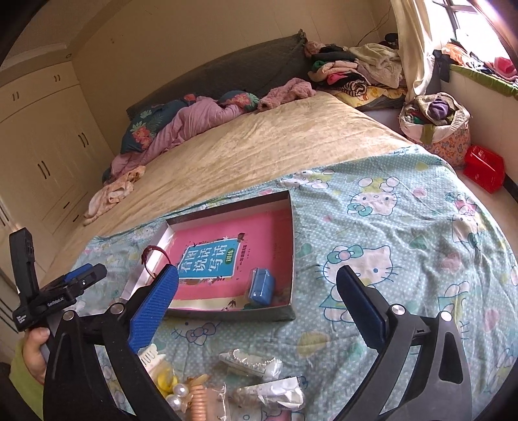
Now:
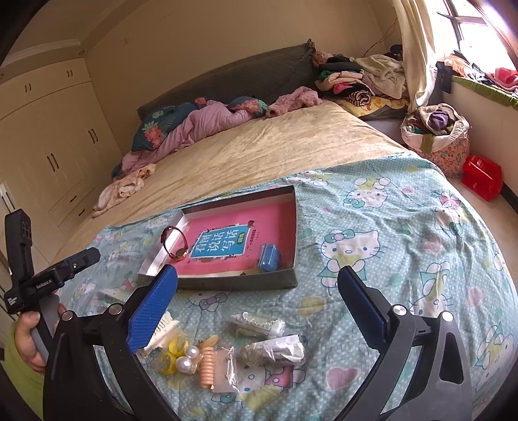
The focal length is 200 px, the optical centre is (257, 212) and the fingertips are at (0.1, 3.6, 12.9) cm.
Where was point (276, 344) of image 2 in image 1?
[272, 390]
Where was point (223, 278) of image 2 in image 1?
[209, 311]
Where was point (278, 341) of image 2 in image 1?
[274, 386]
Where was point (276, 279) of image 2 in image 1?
[271, 312]
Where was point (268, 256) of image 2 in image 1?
[260, 286]
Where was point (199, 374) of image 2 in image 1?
[191, 413]
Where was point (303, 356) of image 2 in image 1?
[302, 401]
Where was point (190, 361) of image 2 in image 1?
[180, 400]
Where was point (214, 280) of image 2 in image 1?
[199, 311]
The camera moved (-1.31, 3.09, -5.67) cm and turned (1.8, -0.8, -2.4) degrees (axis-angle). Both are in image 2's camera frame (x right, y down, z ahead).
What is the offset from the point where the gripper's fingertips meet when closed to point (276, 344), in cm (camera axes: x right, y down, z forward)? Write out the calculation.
Same point in image 1: (272, 390)
Lens distortion: too large to triangulate
Depth by eye: about 18.8 cm
Right of the camera: about 2.2 cm
Down from the camera: about 14.9 cm
From the fingertips = (right, down, depth) - fingertips = (2.2, 14.9, 18.8) - (0.1, 3.6, 12.9) = (2.1, 11.3, 5.9) cm
Would the fingertips close on that exact spot? no
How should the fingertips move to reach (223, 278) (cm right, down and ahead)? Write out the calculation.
Same point in image 1: (209, 311)
Lens distortion: too large to triangulate
Depth by eye: about 26.4 cm
Right of the camera: about -4.6 cm
Down from the camera: about 9.2 cm
From the fingertips = (right, down, depth) - fingertips = (-4.6, 9.2, 26.4) - (0.1, 3.6, 12.9) = (-4.7, 5.6, 13.5) cm
Would the fingertips close on that exact spot? no
